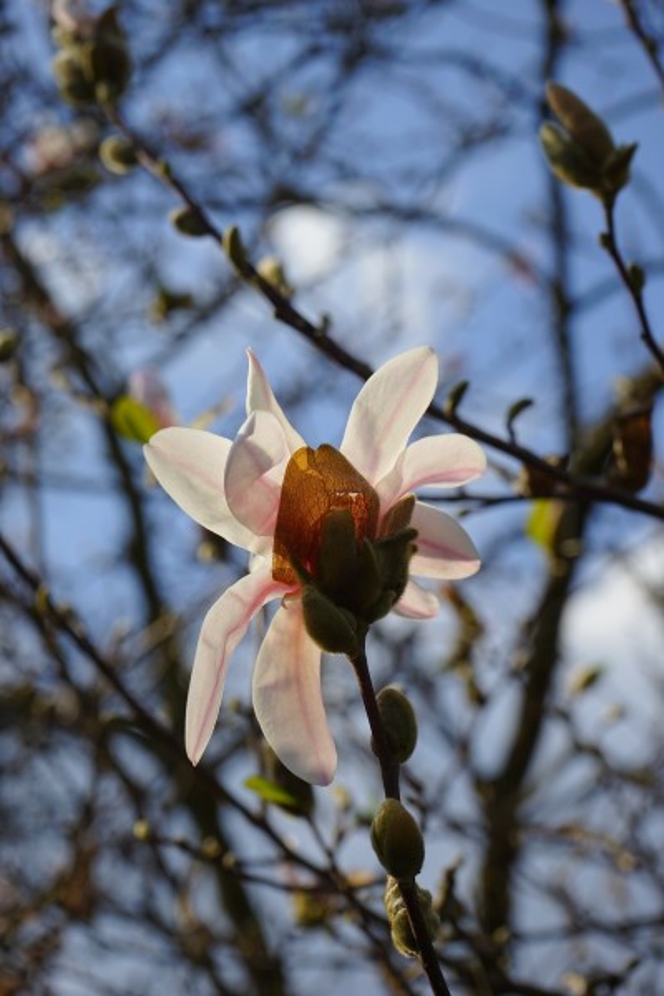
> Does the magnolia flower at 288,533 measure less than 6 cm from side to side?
no
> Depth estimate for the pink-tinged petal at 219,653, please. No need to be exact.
34 cm
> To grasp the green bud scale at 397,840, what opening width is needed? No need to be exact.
1 cm
